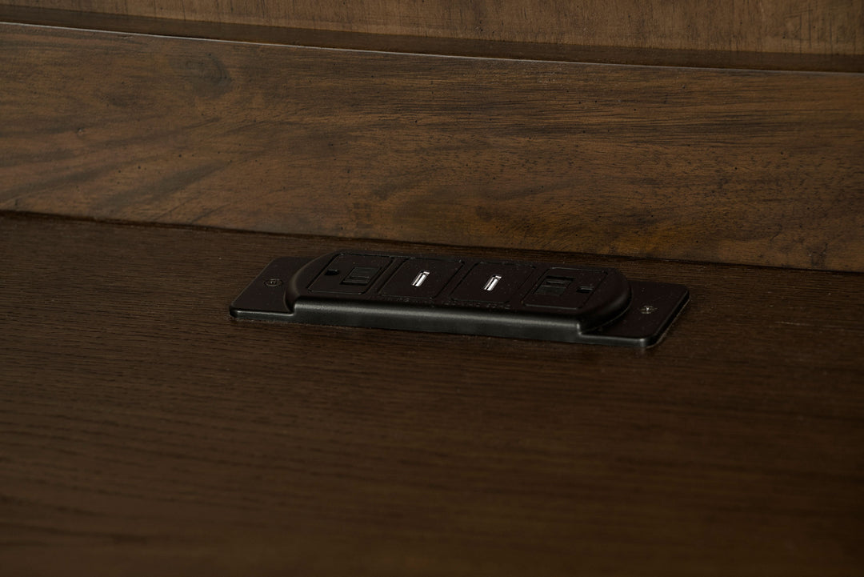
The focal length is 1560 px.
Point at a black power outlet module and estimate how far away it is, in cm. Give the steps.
Position in the image: (465, 296)
Opposite edges: (247, 290), (682, 306)
Size in pixels = √((682 - 247)² + (306 - 290)²) = 435 px
True size ≈ 19.0 cm
Depth = focal length · true size / size in pixels = 1560 · 19.0 / 435 = 68.1 cm
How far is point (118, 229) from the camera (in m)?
0.800
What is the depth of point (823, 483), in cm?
55.8
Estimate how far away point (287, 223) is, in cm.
78.0
